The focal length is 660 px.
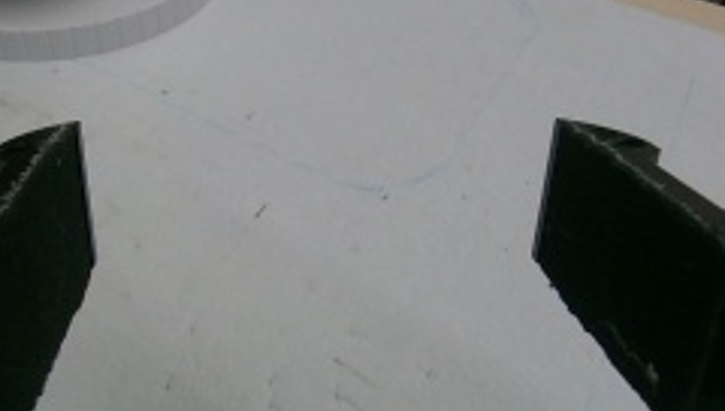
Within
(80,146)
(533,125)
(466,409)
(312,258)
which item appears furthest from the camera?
(533,125)

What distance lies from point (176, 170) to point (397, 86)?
0.103 metres

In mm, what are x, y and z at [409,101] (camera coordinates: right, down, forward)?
(18, -43, 276)

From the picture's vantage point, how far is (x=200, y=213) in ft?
0.714

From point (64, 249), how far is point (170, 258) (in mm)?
109

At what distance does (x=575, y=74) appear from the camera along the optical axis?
30.4cm

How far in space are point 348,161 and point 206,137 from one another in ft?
0.179

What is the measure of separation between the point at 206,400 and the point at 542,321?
4.03 inches

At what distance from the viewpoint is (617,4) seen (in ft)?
1.160

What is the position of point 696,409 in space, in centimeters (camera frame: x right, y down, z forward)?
(3.9, 2.5, 8.6)

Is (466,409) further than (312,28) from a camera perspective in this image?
No

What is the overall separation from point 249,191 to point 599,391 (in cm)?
12.3

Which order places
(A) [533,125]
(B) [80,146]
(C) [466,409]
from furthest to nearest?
(A) [533,125] > (C) [466,409] > (B) [80,146]

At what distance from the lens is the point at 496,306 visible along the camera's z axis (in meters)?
0.209

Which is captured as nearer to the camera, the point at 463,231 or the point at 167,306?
the point at 167,306

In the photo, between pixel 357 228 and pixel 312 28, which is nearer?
pixel 357 228

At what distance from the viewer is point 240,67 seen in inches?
10.93

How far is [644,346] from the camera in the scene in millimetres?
92

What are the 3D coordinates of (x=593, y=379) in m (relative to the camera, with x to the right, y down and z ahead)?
(0.064, 0.049, 0.196)

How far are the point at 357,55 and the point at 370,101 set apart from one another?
3.2cm

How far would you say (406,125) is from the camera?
26.4cm

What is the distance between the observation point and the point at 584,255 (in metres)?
0.104

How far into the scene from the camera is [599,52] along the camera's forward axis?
12.54 inches
